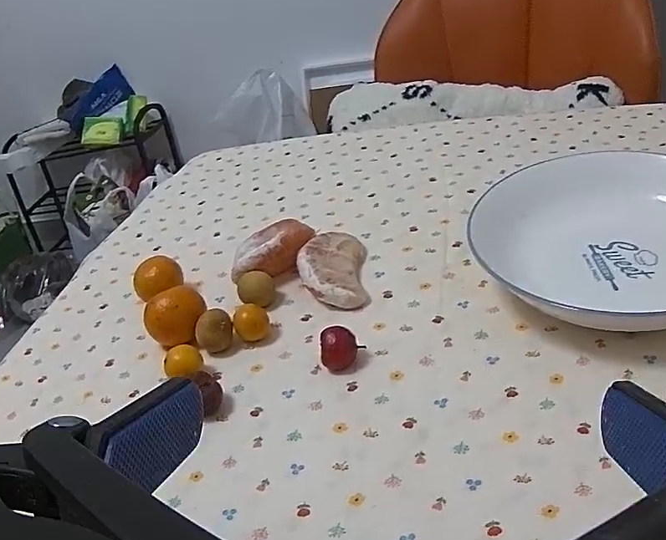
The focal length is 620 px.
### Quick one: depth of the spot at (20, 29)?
It's roughly 2.01 m from the lens.

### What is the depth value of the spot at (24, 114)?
Roughly 2.20 m from the viewpoint.

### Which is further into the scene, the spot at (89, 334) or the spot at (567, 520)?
The spot at (89, 334) sits farther back.

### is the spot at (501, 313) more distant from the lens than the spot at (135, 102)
no

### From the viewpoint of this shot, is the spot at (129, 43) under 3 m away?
yes

